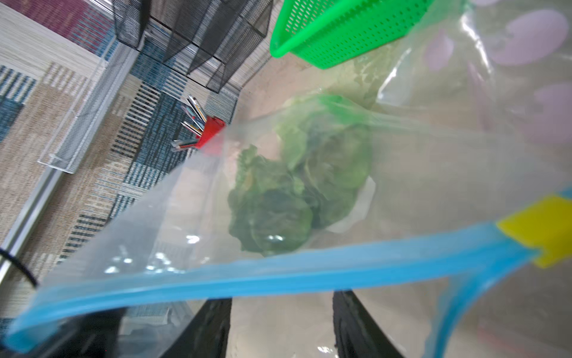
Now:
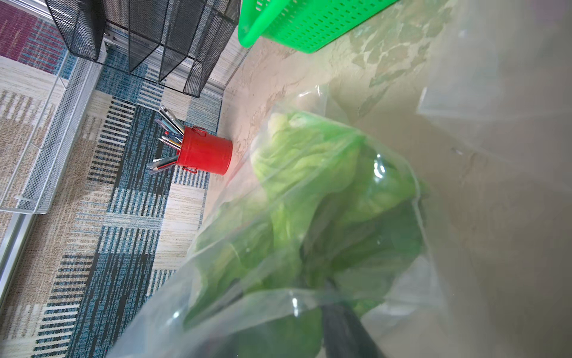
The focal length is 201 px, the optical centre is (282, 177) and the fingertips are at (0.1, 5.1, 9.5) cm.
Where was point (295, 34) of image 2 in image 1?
[315, 53]
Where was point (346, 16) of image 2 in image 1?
[358, 45]
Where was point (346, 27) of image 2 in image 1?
[355, 53]
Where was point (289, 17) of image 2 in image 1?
[315, 39]
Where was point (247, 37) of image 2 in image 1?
[278, 51]
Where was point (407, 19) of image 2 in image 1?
[393, 56]
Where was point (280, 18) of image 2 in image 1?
[309, 40]
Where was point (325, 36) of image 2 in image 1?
[339, 56]
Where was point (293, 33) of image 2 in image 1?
[313, 52]
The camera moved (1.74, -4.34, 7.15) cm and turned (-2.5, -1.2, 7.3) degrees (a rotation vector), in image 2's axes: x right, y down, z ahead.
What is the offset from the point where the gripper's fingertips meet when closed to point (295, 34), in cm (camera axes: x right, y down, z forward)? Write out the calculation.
In image 1: (315, 53)
Lens distortion: small
With the camera's turn undone = (315, 53) rotated by (2.5, 1.2, -7.3) degrees = (303, 37)
Shift in x = 303 - 295 = 8 px, too small to triangulate
Depth ≈ 24.2 cm
Right of the camera ≈ 1.5 cm
Down from the camera ≈ -16.0 cm
Offset = (right, down, depth) - fingertips = (1.5, -16.0, 24.2) - (0.1, 5.1, 9.5) = (1.4, -21.1, 14.7) cm
Would the fingertips close on that exact spot? no
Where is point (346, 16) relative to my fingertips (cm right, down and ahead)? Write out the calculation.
In image 1: (358, 45)
Lens distortion: small
With the camera's turn undone = (358, 45) rotated by (2.5, 1.2, -7.3) degrees = (347, 22)
Shift in y = 22 - 16 = 6 px, too small to triangulate
Depth ≈ 20.5 cm
Right of the camera ≈ 6.6 cm
Down from the camera ≈ -15.3 cm
Offset = (right, down, depth) - fingertips = (6.6, -15.3, 20.5) - (0.1, 5.1, 9.5) = (6.5, -20.4, 11.0) cm
Would the fingertips close on that exact spot? no
